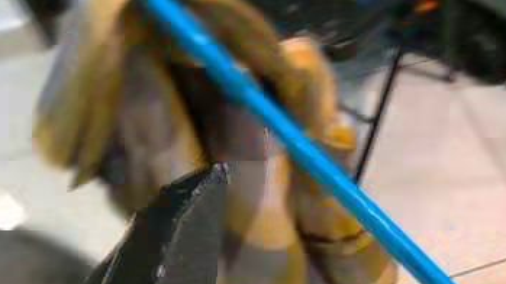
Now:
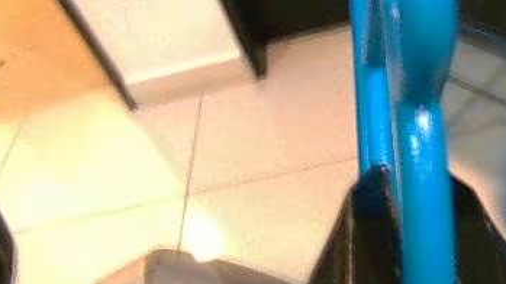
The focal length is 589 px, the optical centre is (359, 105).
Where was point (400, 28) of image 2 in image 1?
moved
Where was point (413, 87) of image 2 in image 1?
moved
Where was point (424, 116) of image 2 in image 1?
moved
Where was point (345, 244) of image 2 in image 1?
on the gripper
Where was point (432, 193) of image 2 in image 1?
moved
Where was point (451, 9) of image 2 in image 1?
moved
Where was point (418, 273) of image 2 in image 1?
moved
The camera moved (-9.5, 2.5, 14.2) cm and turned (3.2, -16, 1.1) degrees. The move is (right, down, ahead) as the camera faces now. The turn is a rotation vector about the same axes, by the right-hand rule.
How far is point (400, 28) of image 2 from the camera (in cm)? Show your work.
Same point in image 1: it moved, so can't triangulate
Depth by eye ≈ 6.4 cm
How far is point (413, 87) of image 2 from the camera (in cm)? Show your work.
Same point in image 1: it moved, so can't triangulate
Depth by eye ≈ 6.7 cm
